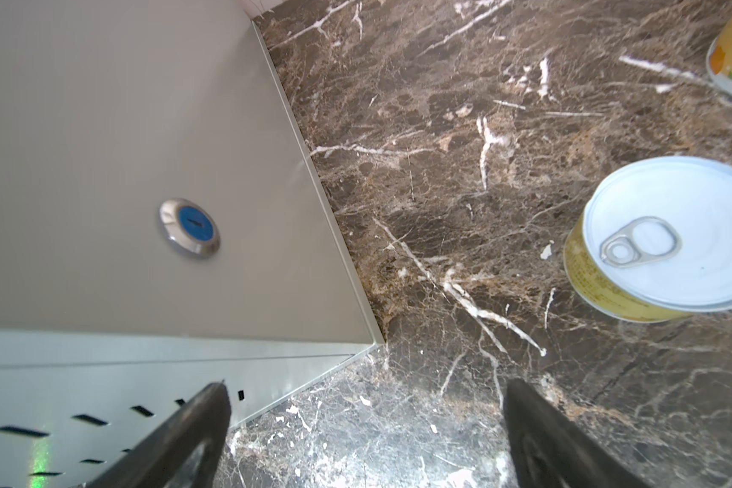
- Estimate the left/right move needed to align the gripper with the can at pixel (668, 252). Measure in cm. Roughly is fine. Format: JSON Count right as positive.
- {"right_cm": 15}
